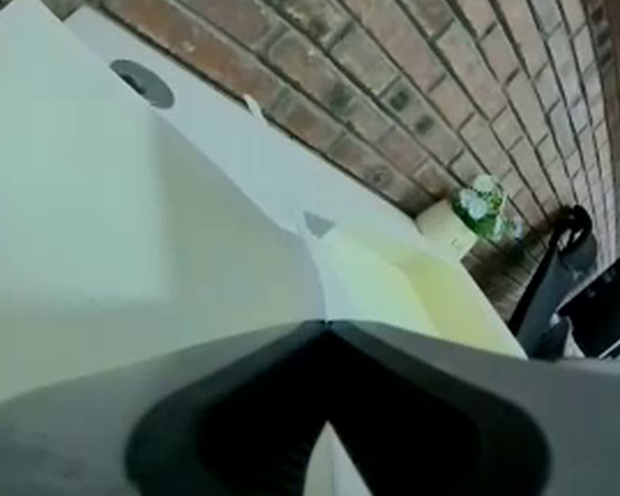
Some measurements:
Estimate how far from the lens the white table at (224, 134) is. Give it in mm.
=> 340mm
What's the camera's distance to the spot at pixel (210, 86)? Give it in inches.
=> 14.8in
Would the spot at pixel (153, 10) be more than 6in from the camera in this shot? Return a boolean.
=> true
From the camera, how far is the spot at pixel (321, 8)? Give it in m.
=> 0.335m
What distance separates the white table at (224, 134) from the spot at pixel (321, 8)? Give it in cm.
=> 19.0cm
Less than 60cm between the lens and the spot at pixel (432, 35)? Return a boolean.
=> true
